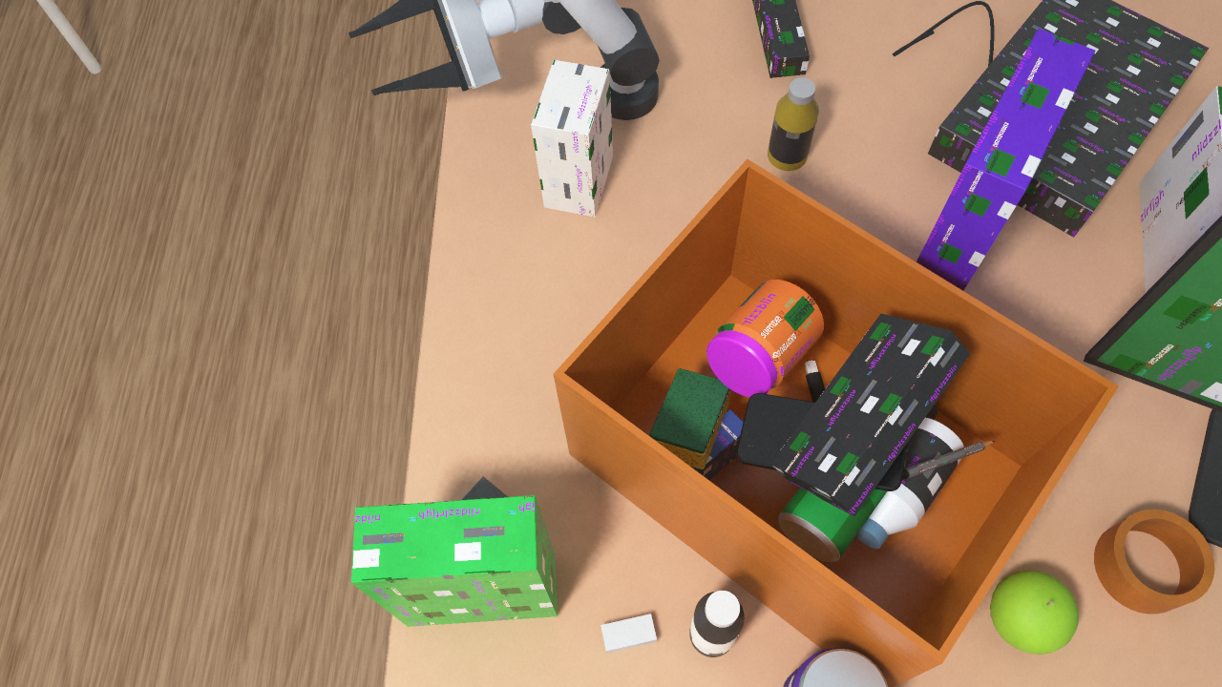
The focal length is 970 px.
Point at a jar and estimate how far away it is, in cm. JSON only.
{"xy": [765, 338], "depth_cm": 93.3}
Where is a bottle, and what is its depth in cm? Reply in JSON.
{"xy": [793, 126], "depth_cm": 114.9}
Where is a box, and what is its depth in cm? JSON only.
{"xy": [456, 560], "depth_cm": 80.7}
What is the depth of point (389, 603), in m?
0.886
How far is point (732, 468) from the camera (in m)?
1.057
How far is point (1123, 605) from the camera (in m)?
0.986
